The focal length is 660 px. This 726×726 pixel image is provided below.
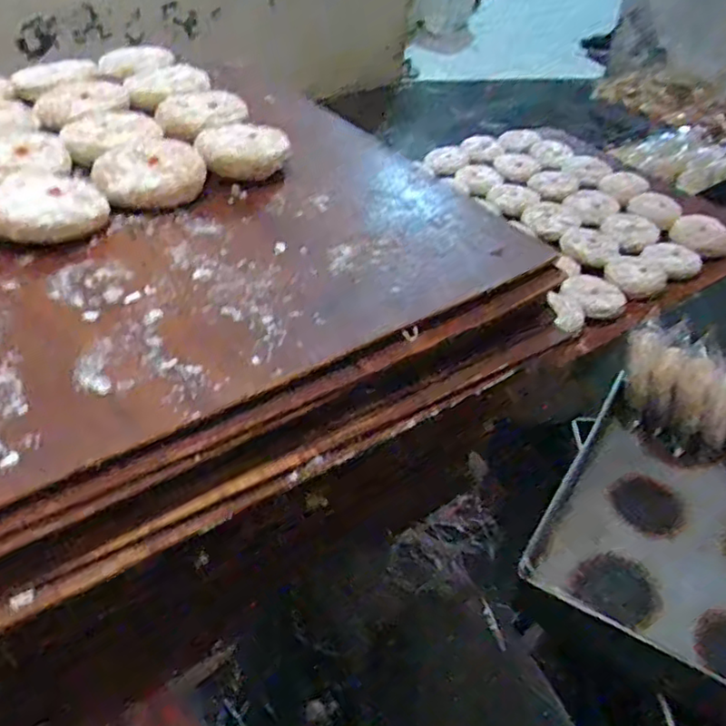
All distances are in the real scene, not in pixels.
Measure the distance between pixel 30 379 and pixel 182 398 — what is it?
9.6cm

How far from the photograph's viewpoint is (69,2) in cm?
193.4

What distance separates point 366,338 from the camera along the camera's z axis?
45.5 centimetres

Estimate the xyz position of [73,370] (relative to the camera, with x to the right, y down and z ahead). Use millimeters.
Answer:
(-181, 5, 412)

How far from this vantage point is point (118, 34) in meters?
2.035

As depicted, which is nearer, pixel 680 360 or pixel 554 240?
pixel 680 360

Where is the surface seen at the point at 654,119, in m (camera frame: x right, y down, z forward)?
(0.935, -0.781, 2.105)

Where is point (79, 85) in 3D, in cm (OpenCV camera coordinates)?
(-29.4, -28.8, 68.2)

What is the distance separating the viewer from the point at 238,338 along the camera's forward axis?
442 mm

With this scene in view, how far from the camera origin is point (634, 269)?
96.4 centimetres

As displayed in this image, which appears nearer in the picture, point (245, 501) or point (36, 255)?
point (245, 501)

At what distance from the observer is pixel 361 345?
0.451 metres

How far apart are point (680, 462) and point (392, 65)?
235.5cm

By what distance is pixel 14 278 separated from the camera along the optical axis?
0.480 metres

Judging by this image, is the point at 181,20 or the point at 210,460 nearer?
the point at 210,460

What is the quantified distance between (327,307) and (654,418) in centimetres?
51.2

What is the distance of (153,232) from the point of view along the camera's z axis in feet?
1.747

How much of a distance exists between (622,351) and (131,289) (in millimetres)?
569

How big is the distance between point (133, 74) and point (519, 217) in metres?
0.649

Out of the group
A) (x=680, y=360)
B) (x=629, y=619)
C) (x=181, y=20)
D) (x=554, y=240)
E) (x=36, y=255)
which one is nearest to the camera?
(x=36, y=255)

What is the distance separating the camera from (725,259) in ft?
3.210

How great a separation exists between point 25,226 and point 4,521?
245 millimetres

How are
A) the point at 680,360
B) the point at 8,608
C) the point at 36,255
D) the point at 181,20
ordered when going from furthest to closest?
the point at 181,20
the point at 680,360
the point at 36,255
the point at 8,608
